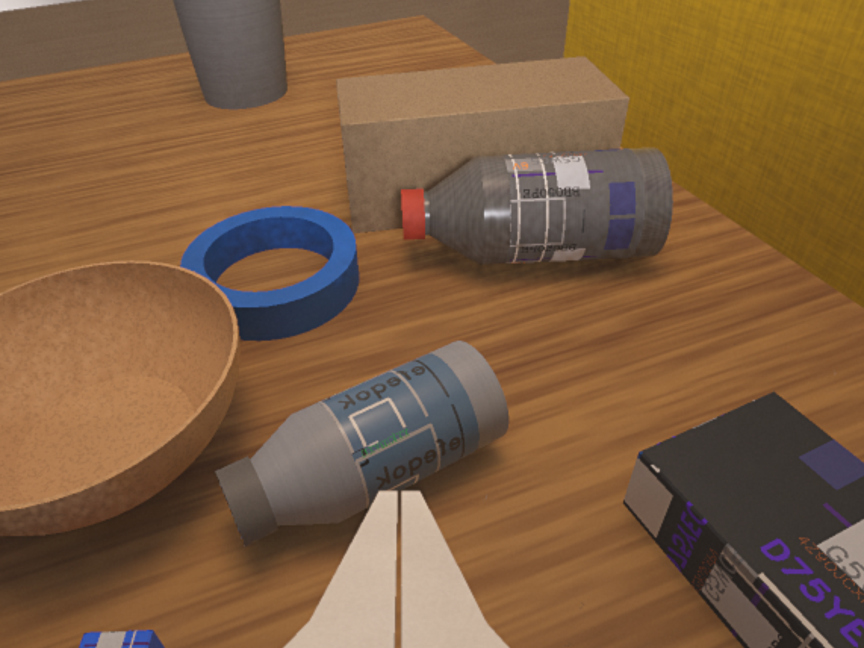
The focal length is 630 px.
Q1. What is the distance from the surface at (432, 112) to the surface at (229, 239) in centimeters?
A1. approx. 14.7 centimeters

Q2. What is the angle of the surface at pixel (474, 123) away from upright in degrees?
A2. approx. 0 degrees

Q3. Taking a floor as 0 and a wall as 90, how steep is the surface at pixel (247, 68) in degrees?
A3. approx. 86 degrees

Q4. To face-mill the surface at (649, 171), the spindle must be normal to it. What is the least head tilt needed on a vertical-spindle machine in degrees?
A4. approx. 26 degrees

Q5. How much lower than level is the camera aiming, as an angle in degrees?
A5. approx. 42 degrees

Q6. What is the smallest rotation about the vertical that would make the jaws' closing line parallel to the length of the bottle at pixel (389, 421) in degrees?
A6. approx. 31 degrees

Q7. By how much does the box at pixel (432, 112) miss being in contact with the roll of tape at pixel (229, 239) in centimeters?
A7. approx. 1.7 centimeters

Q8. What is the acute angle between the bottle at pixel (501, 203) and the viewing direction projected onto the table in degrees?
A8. approx. 87 degrees

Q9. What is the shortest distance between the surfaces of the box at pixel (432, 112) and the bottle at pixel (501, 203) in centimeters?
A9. approx. 0.7 centimeters

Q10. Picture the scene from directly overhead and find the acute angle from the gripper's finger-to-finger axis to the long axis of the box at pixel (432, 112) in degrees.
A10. approx. 7 degrees

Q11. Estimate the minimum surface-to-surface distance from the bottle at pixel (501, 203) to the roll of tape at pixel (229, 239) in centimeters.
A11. approx. 2.8 centimeters

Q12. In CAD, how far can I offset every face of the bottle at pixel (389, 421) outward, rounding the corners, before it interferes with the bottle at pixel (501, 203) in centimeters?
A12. approx. 8.6 centimeters

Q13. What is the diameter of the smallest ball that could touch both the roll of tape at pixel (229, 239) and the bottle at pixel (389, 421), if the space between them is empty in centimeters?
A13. approx. 7.8 centimeters

